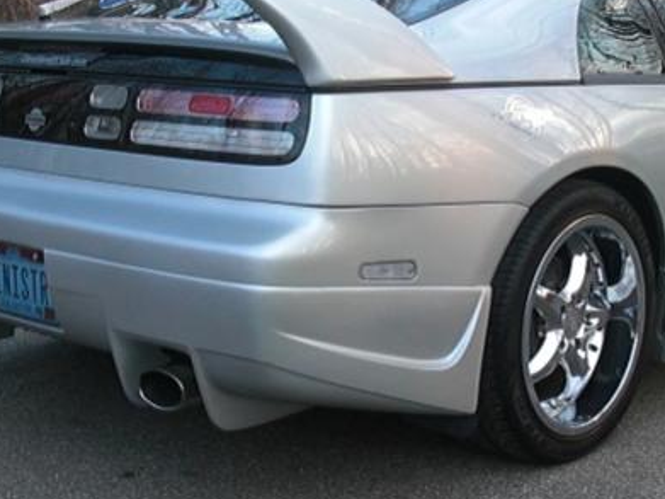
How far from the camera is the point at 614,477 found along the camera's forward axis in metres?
3.28

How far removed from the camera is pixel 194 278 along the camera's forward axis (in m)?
2.77

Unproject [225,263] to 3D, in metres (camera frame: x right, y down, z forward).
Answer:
(-0.24, 0.03, 2.73)

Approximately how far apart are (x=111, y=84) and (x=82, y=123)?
0.43ft

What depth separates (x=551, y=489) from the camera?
10.5 feet

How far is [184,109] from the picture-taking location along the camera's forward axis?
293 centimetres

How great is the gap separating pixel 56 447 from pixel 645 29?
2.15 meters

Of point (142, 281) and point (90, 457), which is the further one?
point (90, 457)

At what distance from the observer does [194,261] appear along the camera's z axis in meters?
2.77

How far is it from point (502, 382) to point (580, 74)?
35.7 inches

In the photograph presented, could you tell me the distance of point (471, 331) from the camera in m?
3.01

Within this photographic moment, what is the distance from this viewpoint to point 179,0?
366 cm

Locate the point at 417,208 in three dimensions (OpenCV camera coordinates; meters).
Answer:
(0.20, -0.10, 2.87)

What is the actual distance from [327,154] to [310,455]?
108 centimetres

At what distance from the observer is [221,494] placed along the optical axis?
126 inches

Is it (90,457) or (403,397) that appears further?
(90,457)

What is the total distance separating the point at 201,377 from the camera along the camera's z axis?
9.33 feet

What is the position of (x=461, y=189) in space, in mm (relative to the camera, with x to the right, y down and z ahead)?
(315, -145, 2953)

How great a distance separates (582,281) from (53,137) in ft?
4.88

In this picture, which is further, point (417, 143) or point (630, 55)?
point (630, 55)

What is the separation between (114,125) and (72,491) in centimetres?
96
